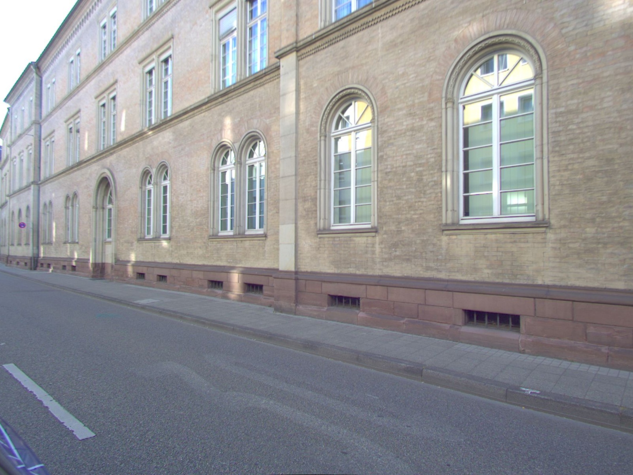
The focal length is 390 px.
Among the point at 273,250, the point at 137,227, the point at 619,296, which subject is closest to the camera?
the point at 619,296

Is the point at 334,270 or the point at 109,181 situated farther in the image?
the point at 109,181

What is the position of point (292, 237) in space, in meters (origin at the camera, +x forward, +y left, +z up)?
(8.88, 0.54, 0.00)

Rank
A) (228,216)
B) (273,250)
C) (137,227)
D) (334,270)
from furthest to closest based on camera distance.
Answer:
(137,227) → (228,216) → (273,250) → (334,270)

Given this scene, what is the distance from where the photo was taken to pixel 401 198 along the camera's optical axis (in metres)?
7.03

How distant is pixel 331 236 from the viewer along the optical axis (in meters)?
8.12

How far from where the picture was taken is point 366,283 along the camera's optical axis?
7.40m

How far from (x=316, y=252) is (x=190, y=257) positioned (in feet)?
19.7

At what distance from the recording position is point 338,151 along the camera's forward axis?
8745mm

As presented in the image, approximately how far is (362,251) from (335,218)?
1.18 meters

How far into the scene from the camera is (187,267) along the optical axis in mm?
12830

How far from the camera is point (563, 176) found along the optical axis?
5.30m

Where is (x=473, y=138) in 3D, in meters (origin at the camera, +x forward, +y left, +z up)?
(6.89, -2.75, 1.69)

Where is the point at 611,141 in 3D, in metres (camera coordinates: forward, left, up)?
(4.97, -3.71, 1.17)

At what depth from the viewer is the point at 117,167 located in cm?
1749

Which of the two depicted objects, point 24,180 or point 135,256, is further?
point 24,180

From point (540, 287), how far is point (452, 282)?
1.28 meters

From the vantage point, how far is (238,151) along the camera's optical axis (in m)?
11.1

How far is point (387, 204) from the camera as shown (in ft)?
23.8

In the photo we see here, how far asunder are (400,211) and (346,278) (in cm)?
172

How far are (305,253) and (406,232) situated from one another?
101 inches

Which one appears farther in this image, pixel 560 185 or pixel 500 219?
pixel 500 219

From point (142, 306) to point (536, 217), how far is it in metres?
9.50
